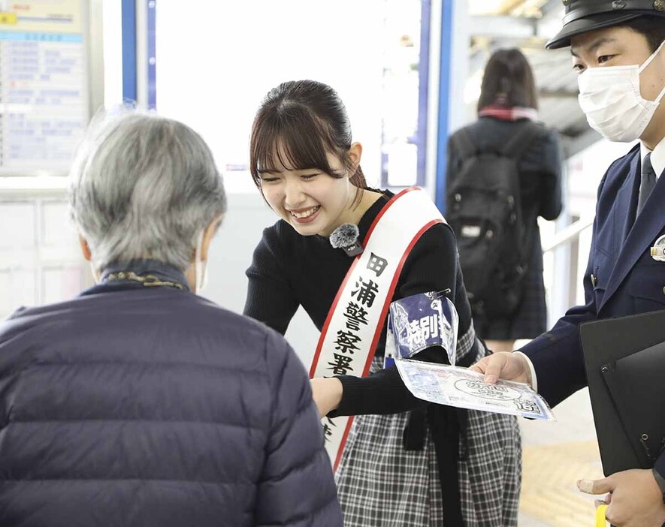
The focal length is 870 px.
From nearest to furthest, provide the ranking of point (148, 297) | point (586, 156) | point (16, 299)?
point (148, 297), point (16, 299), point (586, 156)

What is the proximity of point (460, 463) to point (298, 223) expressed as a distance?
66cm

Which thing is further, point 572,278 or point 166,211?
point 572,278

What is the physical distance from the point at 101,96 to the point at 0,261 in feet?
2.37

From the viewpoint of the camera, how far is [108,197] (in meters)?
1.21

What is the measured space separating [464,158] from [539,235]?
537mm

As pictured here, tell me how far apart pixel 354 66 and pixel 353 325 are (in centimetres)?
207

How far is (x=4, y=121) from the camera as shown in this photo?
10.3 feet

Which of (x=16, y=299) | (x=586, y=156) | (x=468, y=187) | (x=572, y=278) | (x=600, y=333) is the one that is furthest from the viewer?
(x=586, y=156)

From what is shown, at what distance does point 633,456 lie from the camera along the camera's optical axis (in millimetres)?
1552

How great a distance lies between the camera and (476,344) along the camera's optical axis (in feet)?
6.86

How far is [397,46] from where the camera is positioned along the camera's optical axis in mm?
3848

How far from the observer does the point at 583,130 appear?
519 inches

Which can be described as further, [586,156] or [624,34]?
[586,156]

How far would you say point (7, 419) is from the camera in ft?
3.76

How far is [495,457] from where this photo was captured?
6.59 ft

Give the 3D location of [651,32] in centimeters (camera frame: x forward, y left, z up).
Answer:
(172, -63, 46)

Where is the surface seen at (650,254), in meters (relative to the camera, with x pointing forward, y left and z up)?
(1.67, -0.61, 0.02)

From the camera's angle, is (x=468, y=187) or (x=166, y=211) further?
(x=468, y=187)

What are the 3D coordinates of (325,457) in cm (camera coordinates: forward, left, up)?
(125, 1, -28)

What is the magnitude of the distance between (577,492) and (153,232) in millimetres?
3279

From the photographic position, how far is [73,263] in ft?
10.9

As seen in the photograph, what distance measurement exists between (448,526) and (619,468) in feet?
1.57
